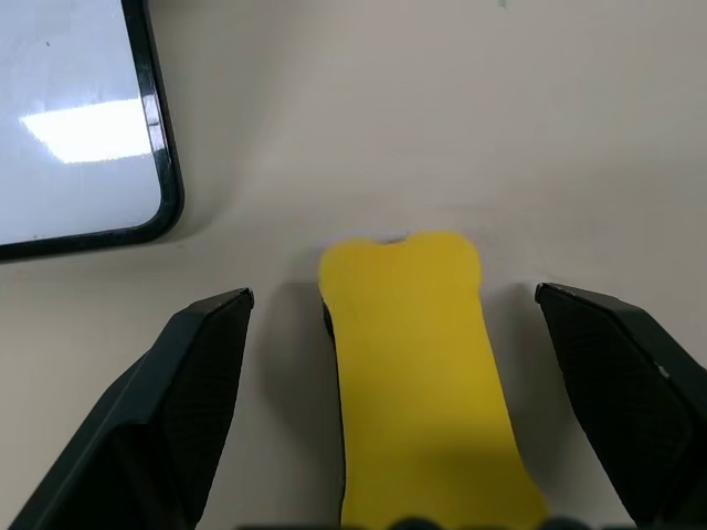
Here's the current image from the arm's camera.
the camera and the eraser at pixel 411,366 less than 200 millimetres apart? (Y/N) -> Y
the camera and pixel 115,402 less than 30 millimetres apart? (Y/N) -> N
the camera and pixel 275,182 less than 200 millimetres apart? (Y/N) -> Y
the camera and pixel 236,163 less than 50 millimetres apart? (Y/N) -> N
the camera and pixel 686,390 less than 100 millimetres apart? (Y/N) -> Y
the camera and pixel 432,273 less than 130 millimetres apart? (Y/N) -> Y
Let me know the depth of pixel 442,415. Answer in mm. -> 86 millimetres
